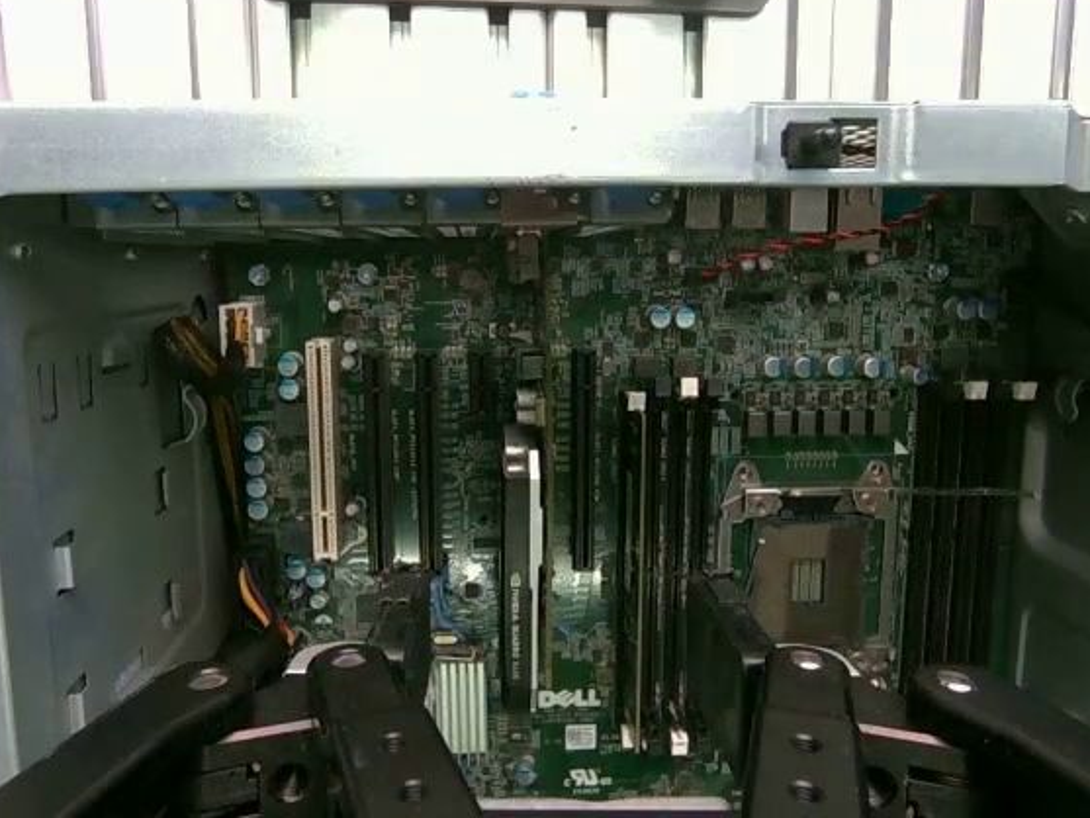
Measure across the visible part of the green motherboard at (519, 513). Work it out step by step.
Actual span ≈ 26.4 cm
Endpoints: (251, 529), (902, 492)
Span in the image = √((902 - 251)² + (529 - 492)²) = 652 px
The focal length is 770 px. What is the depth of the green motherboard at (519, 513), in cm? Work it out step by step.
Distance from the camera = focal length × actual span / span in the image = 770 × 26.4 / 652 = 31.2 cm
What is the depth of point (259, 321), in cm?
28.8
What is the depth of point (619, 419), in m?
0.31
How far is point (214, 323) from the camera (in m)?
0.29
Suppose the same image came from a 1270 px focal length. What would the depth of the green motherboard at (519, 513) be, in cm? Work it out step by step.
Distance from the camera = focal length × actual span / span in the image = 1270 × 26.4 / 652 = 51.4 cm
